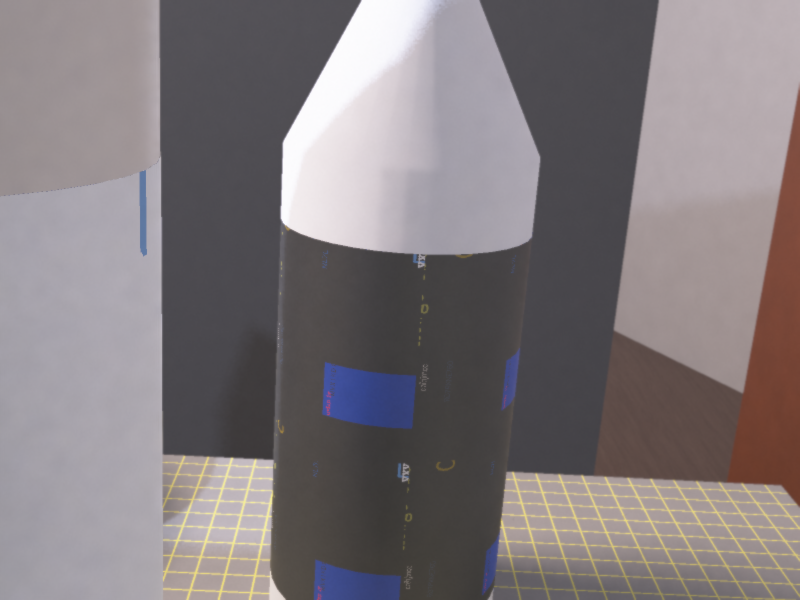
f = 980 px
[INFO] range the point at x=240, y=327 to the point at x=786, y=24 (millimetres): 2442
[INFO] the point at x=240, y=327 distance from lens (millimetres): 702
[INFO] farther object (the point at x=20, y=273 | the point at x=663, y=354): point at x=663, y=354
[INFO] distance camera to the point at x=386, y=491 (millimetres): 246
